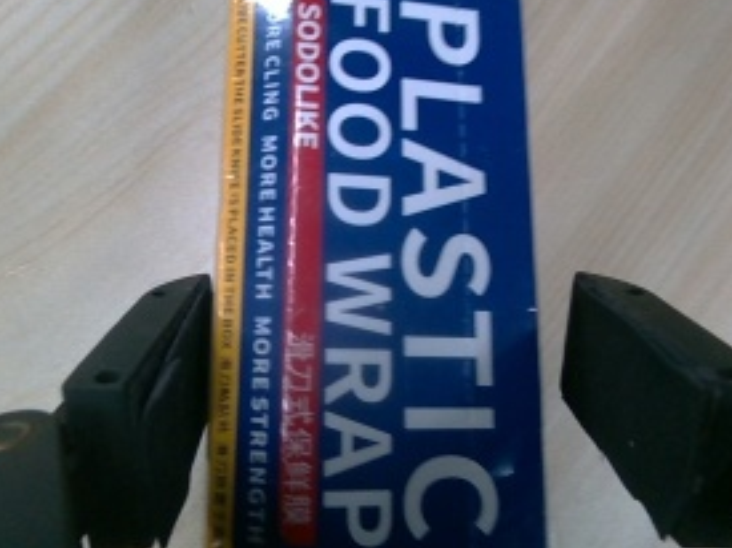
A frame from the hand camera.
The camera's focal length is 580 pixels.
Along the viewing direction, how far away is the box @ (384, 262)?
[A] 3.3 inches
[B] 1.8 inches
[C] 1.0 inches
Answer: A
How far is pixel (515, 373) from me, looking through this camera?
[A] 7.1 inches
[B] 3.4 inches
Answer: B
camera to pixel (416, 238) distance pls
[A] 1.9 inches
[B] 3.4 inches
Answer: B
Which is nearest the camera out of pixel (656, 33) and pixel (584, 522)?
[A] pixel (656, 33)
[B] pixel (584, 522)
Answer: B
